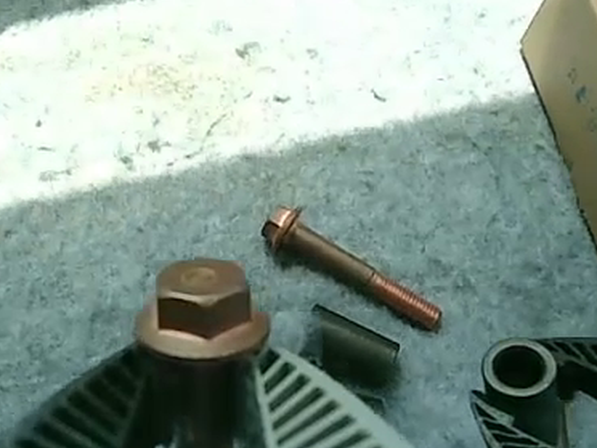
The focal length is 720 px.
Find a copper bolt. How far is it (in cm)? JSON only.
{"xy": [286, 233], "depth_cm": 27.7}
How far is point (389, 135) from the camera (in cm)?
30.7
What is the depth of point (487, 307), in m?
0.277
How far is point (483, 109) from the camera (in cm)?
31.1
